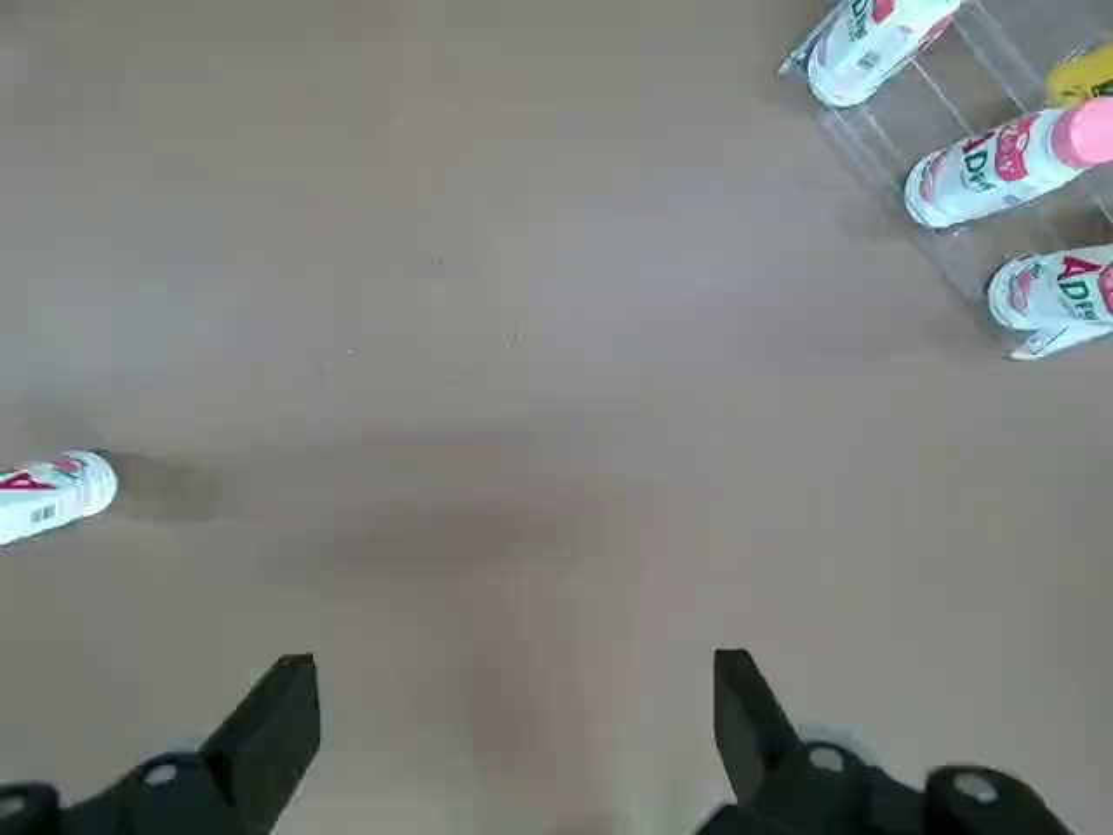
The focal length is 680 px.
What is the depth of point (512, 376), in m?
0.65
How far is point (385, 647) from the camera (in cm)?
69.1
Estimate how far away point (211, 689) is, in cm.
70.7
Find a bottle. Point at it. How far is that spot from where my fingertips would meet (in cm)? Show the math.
Where the fingertips would meet: at (522, 656), depth ≈ 15.6 cm
Bottle: at (54, 496), depth ≈ 59.3 cm
Forward = object depth - fingertip depth = 59.3 - 15.6 = 43.7 cm
Right of the fingertips ≈ -43.9 cm
Down from the fingertips ≈ 1.3 cm
Distance = √(forward² + right² + down²) = √(43.7² + (-43.9)² + 1.3²) = 62.0 cm
